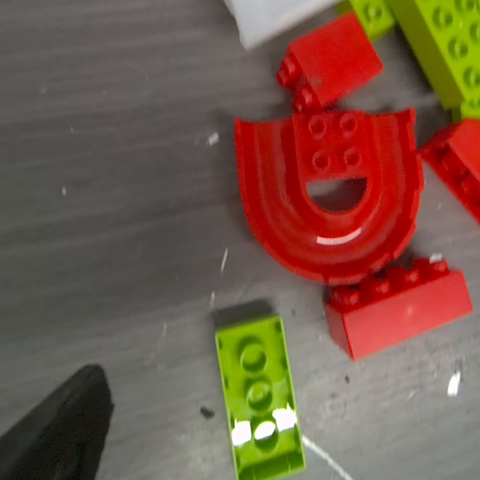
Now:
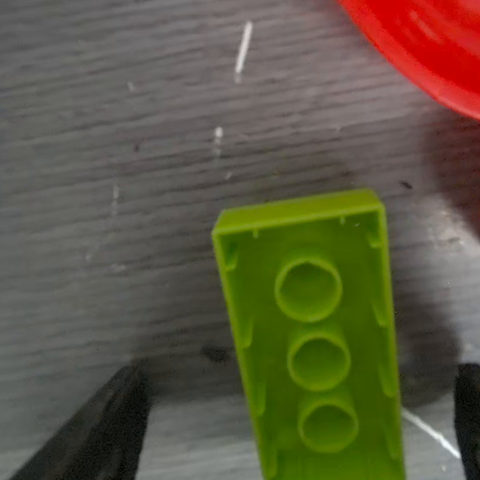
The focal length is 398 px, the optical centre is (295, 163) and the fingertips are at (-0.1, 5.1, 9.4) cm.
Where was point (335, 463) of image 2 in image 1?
[271, 464]
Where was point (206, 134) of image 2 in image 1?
[208, 296]
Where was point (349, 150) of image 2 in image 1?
[267, 299]
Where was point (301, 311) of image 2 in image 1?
[252, 371]
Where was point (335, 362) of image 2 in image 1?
[268, 398]
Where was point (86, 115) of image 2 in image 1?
[157, 292]
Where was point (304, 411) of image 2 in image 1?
[255, 431]
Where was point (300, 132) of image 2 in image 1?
[247, 293]
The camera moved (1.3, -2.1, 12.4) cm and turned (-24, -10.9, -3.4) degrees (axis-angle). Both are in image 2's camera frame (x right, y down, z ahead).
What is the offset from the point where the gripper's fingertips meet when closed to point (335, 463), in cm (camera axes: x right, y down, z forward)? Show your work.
Same point in image 1: (271, 464)
Lens distortion: small
Without the rotation = (271, 464) rotated by (24, 10.9, 3.4) degrees = (335, 256)
Shift in y = 256 - 463 = -207 px
Pixels from centre = 256 - 163 = 93 px
Depth = (focal length * move down - pixels from centre * move ahead) / shift = (398 * (-2.1) - 93 * 12.4) / (-207) = (-835.8 - 1153.2) / (-207) = -1989 / (-207) = 9.6 cm
Right of the camera: about 1.0 cm
Down from the camera: about 6.8 cm
Offset = (right, down, depth) - fingertips = (1.0, 6.8, 9.6) - (-0.1, 5.1, 9.4) = (1.1, 1.7, 0.2) cm
Between the fingers? maybe
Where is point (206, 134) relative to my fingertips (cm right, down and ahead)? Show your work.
Same point in image 1: (208, 296)
Lens distortion: small
Without the rotation = (208, 296) rotated by (24, 10.9, 3.4) degrees = (286, 120)
Shift in x = 286 - 206 = 80 px
Pixels from centre = 286 - 295 = -9 px
Depth = (focal length * move right - pixels from centre * move ahead) / shift = (398 * 1.3 - (-9) * 12.4) / 80 = (517.4 - (-111.6)) / 80 = 629 / 80 = 7.9 cm
Right of the camera = (x - centre x) * depth / focal length = (206 - 295) * 7.9 / 398 = -1.8 cm
Down from the camera = (y - centre y) * depth / focal length = (134 - 163) * 7.9 / 398 = -0.6 cm
Offset = (right, down, depth) - fingertips = (-1.8, -0.6, 7.9) - (-0.1, 5.1, 9.4) = (-1.7, -5.7, -1.5) cm
Between the fingers? no
